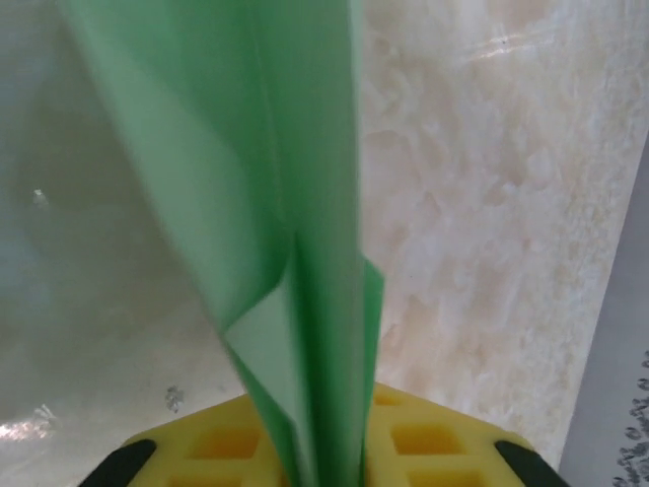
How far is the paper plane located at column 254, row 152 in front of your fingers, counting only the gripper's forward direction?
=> 1.5 inches.
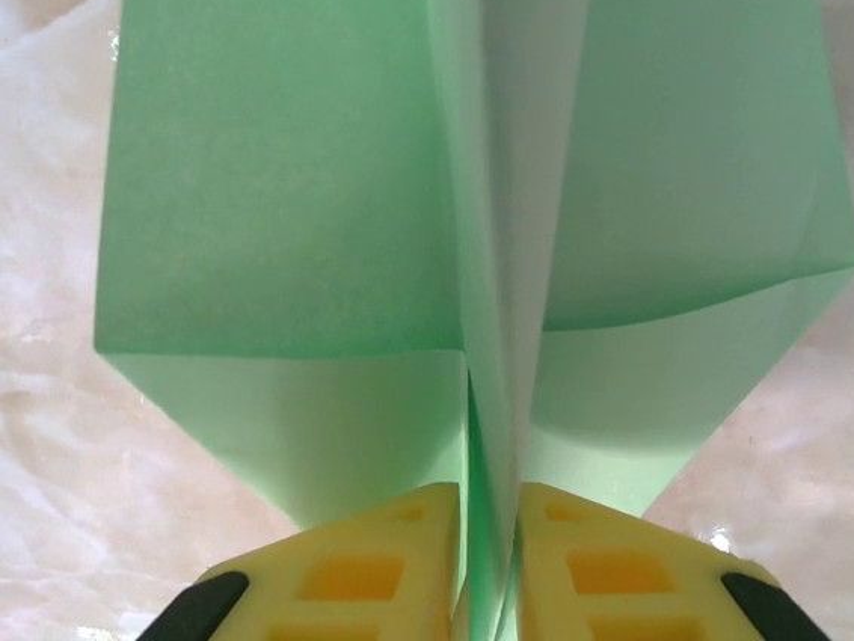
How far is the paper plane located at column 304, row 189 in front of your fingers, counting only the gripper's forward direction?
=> 0.6 inches.
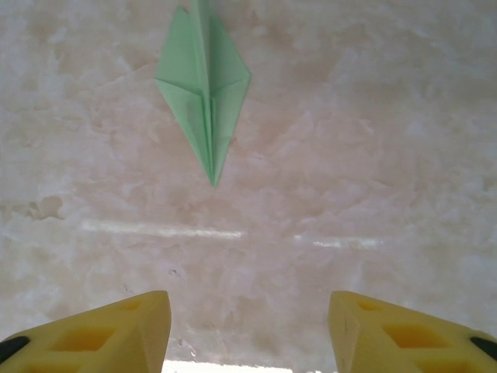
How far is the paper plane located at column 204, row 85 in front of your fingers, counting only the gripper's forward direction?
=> 11.2 inches.
